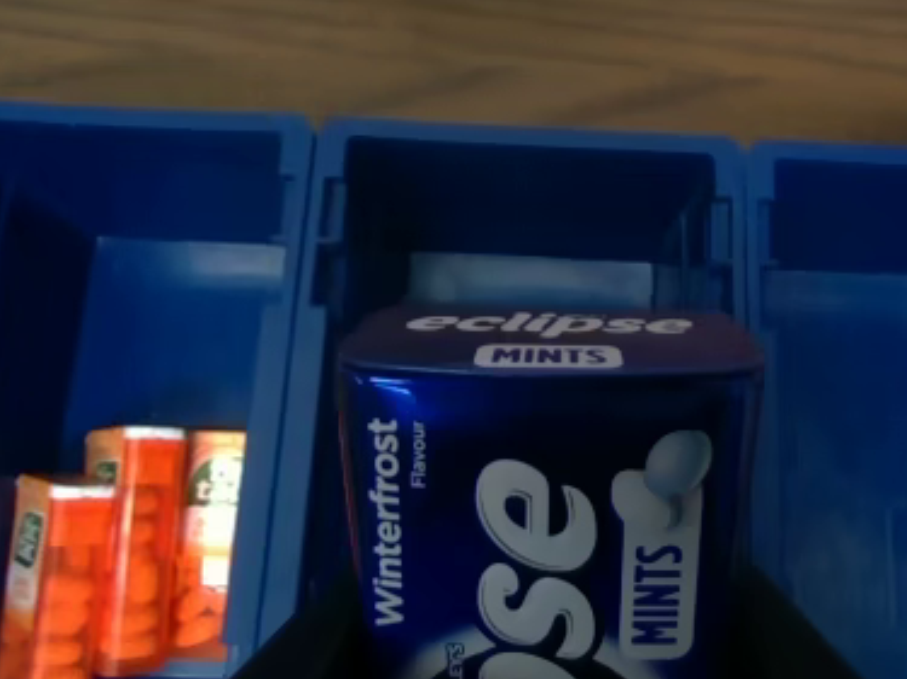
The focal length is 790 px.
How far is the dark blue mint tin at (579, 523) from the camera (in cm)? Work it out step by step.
Actual span ≈ 3.3 cm
Edge pixels: (351, 523), (738, 523)
Apparent span = 738 - 351 = 387 px
Distance from the camera = focal length · actual span / apparent span = 790 · 3.3 / 387 = 6.7 cm
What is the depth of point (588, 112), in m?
0.27
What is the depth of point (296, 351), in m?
0.17
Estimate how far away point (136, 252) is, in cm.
24.3
